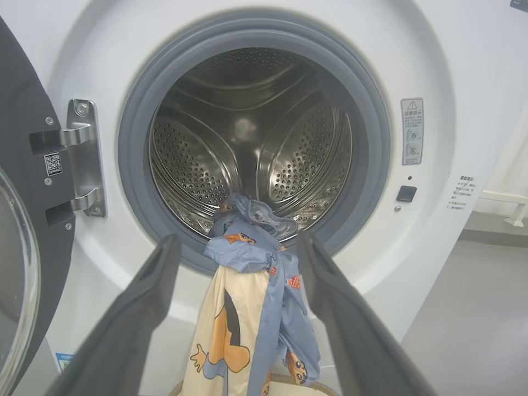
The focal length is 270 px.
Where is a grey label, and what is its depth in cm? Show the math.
Position in the image: (413, 105)
Endpoints: (412, 98), (413, 164)
Apparent span = √((413 − 412)² + (164 − 98)²) = 66 px
True span ≈ 7.9 cm
Depth = focal length × true span / apparent span = 270 × 7.9 / 66 = 32.3 cm
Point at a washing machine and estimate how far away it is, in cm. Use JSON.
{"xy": [122, 109], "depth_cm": 29.3}
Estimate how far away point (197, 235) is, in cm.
41.7
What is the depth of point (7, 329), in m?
0.181
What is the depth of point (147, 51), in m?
0.269
